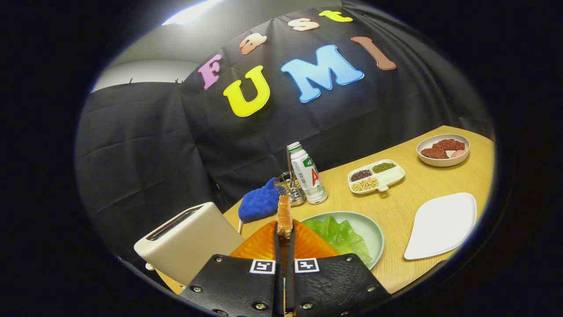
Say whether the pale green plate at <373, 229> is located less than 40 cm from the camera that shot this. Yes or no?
yes
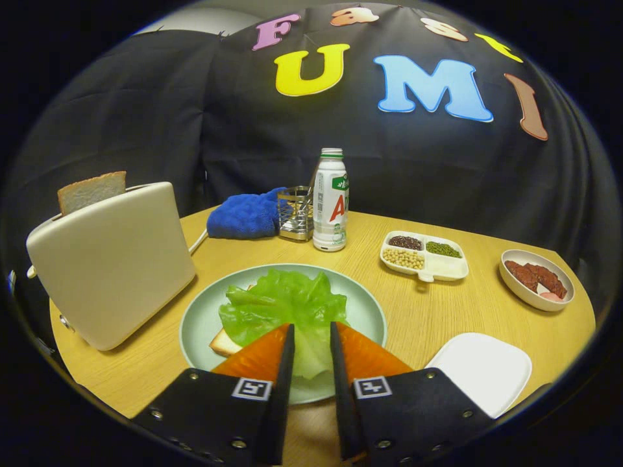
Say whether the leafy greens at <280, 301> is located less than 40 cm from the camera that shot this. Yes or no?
yes
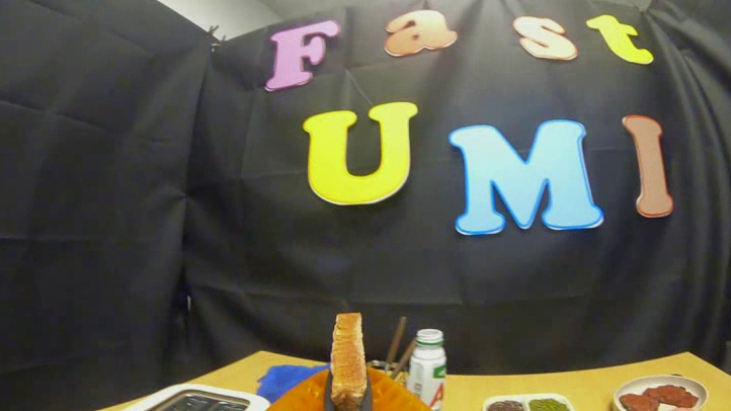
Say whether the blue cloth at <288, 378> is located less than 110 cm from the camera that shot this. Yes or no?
yes
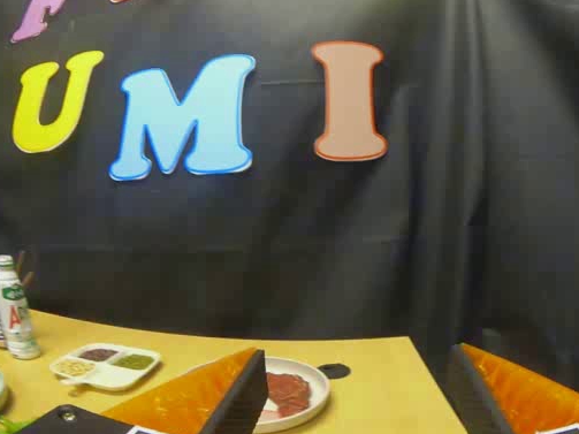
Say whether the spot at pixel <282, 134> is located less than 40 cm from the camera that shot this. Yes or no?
no
